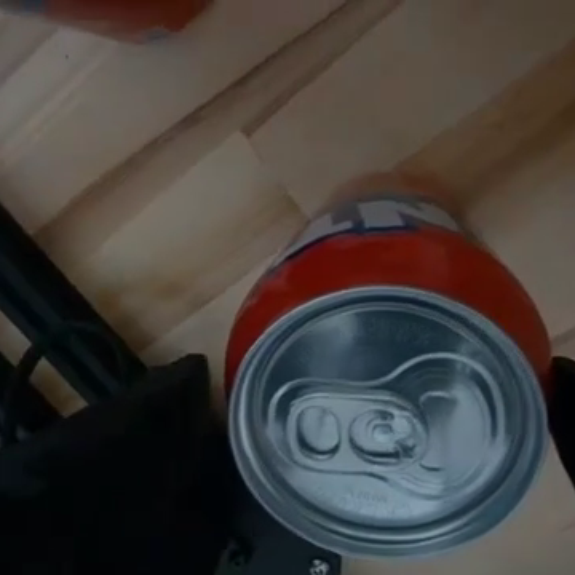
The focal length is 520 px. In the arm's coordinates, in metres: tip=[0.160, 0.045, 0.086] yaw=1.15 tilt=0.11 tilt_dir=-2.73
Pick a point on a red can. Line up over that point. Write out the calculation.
Red can: pixel (388, 376)
Where the gripper would land: (380, 382)
Gap right in the image ≈ 0.001 m
Gap up in the image ≈ 0.009 m
Image right, in the arm's axes = (cos(yaw), sin(yaw)) = (cos(1.15), sin(1.15)) = (0.408, 0.913)
Image up, in the arm's axes = (-sin(yaw), cos(yaw)) = (-0.913, 0.408)
Move = gap right * image right + gap up * image up = 0.001 * (0.408, 0.913) + 0.009 * (-0.913, 0.408) = (-0.008, 0.005) m
New position = tip + move = (0.160, 0.045) + (-0.008, 0.005) = (0.152, 0.050) m
Distance to move = sqrt((-0.008)^2 + 0.005^2) = 0.009 m
Lined up already (within 0.02 m)? 0.009 < 0.02, so yes
